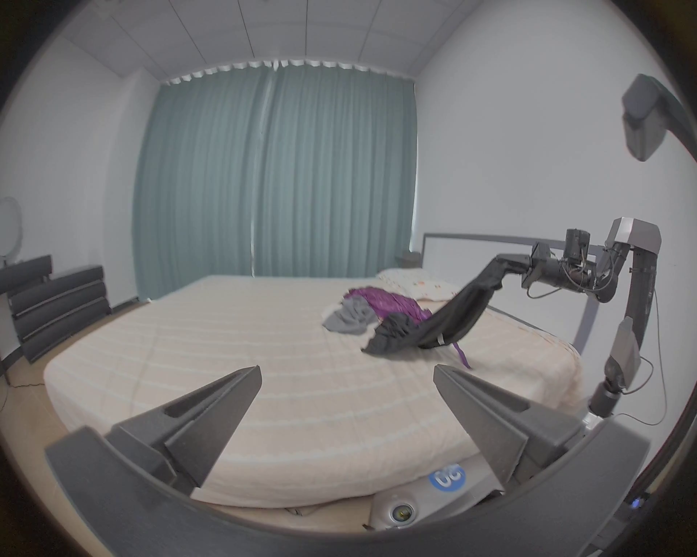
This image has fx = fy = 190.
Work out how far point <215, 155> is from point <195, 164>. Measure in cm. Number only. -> 25
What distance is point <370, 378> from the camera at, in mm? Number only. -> 465
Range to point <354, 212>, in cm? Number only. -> 186
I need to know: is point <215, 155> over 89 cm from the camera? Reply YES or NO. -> YES.
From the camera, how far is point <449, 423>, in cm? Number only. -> 31
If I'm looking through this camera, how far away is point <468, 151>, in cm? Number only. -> 108
